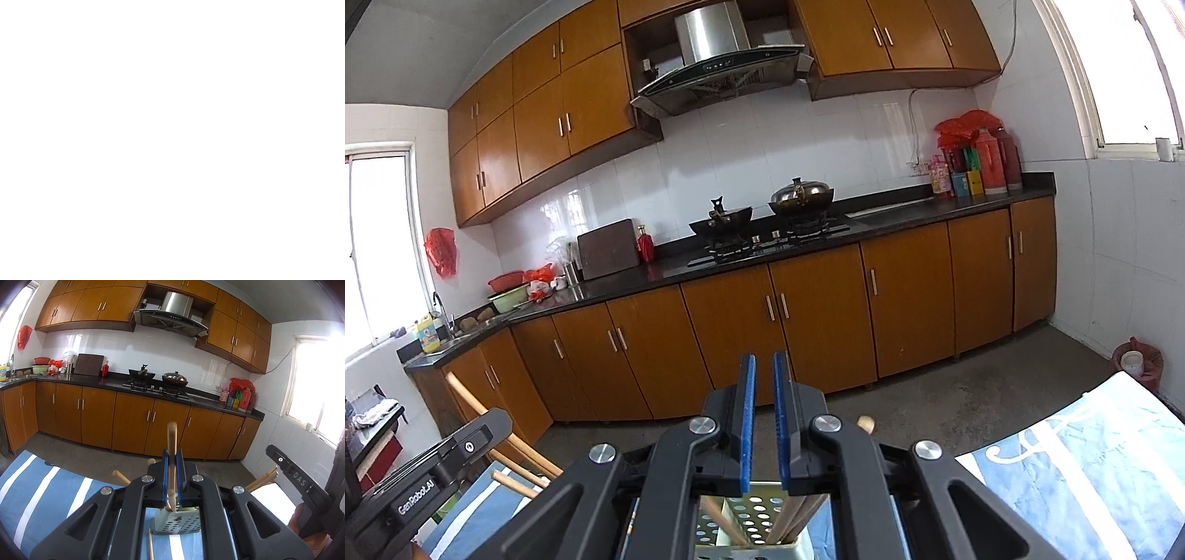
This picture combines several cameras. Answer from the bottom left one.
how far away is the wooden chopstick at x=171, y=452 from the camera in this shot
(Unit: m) That's 0.109 m.
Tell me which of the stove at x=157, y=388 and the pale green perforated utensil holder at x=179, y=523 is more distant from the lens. That would be the stove.
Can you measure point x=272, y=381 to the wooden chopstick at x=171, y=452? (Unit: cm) About 205.8 cm, straight-line.
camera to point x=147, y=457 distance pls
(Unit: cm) Around 149.4 cm.
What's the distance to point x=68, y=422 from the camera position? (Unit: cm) Estimated at 111.7 cm.
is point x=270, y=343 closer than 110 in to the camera Yes
